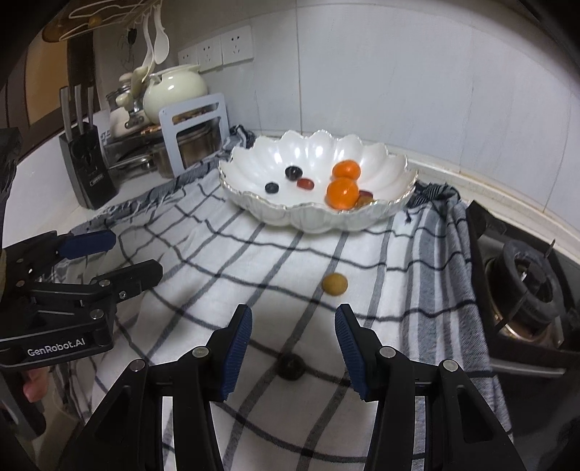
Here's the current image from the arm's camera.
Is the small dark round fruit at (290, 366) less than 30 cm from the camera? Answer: yes
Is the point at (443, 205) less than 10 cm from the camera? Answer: no
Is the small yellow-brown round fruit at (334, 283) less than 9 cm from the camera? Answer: no
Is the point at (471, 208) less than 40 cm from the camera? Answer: yes
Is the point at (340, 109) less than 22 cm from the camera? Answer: no
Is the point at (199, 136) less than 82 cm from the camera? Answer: yes
